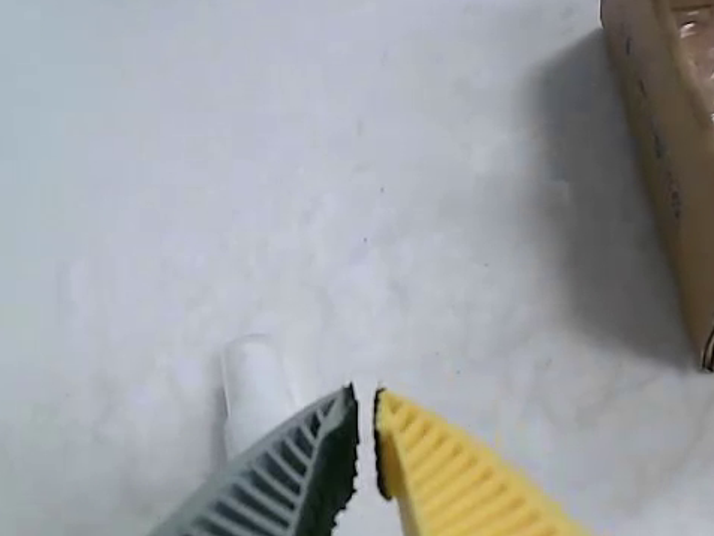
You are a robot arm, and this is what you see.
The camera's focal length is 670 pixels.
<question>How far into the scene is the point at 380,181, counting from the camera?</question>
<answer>~23.2 cm</answer>
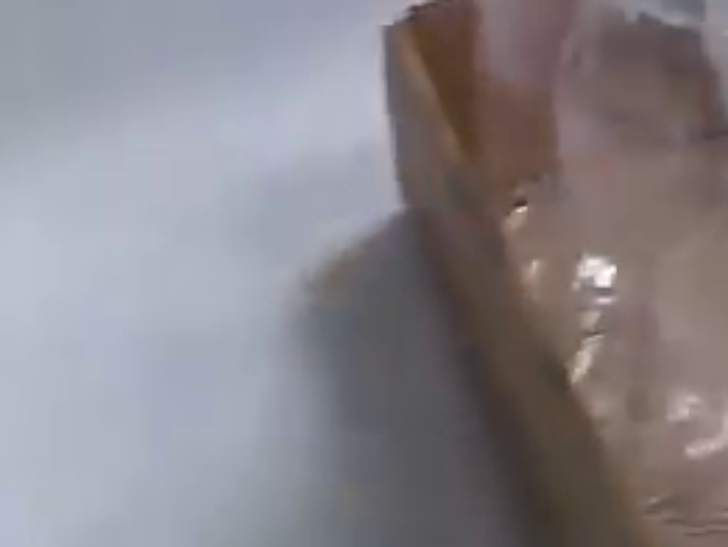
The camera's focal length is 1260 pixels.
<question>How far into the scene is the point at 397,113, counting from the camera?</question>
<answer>~29.0 cm</answer>
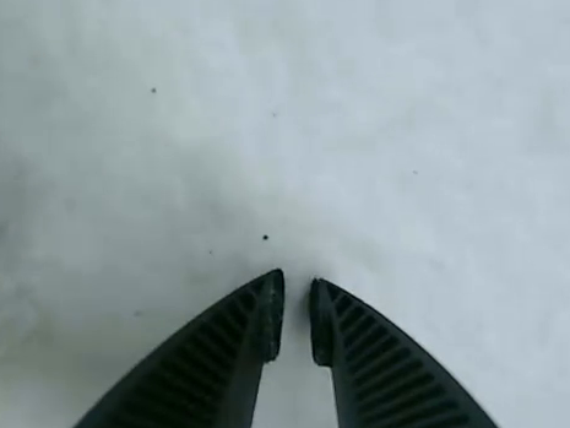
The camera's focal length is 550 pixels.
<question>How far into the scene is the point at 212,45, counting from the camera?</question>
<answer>~13.1 cm</answer>
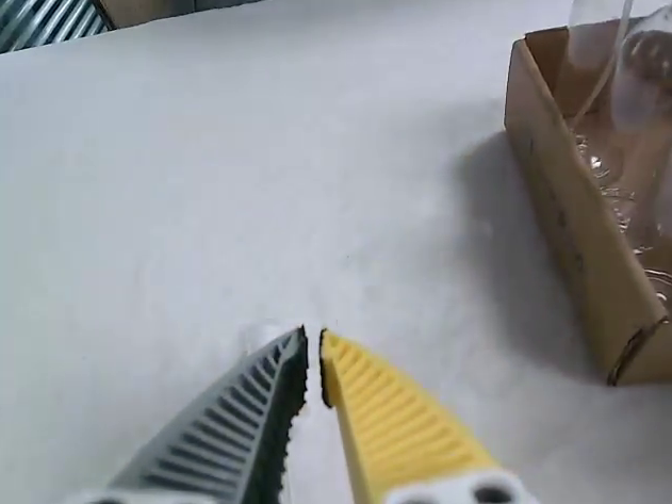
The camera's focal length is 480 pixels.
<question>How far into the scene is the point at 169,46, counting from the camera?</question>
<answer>~37.2 cm</answer>
